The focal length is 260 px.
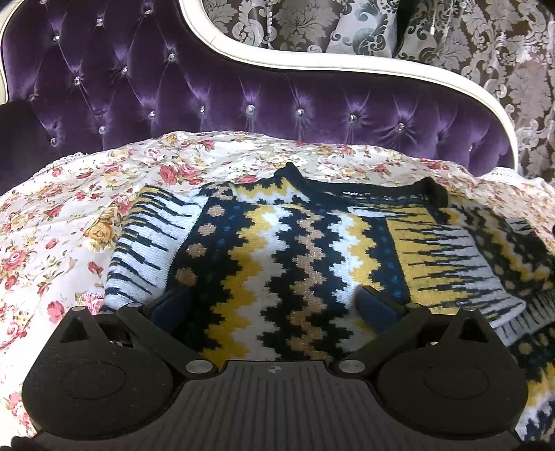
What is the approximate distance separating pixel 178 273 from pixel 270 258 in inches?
2.00

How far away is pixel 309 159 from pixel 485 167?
0.418 m

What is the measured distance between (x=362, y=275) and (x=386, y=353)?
0.077m

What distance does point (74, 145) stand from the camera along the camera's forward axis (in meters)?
0.352

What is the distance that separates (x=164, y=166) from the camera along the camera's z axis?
239 mm

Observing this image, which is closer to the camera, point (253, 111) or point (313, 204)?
point (313, 204)

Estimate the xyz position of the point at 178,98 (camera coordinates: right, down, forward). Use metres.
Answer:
(-0.170, -0.236, 0.392)

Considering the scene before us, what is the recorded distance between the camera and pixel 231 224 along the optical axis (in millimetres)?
161

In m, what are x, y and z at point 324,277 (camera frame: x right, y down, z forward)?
(0.026, 0.025, 0.134)

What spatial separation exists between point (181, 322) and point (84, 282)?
0.068 meters

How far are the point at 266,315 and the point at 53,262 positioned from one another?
0.533 feet

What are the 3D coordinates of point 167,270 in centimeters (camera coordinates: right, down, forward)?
(-5.9, 2.2, 13.2)

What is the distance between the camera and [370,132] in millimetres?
407

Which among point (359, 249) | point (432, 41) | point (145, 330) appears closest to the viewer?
point (145, 330)

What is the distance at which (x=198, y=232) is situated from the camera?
0.155 metres

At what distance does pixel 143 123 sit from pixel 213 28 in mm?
224

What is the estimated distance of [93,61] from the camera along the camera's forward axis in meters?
0.302

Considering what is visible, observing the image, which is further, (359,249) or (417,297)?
(359,249)

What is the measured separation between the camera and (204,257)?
141 mm

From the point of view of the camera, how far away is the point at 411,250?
0.156 meters

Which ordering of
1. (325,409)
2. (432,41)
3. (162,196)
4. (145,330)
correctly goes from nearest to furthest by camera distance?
(325,409) → (145,330) → (162,196) → (432,41)

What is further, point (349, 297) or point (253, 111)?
point (253, 111)

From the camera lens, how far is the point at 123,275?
0.120 m
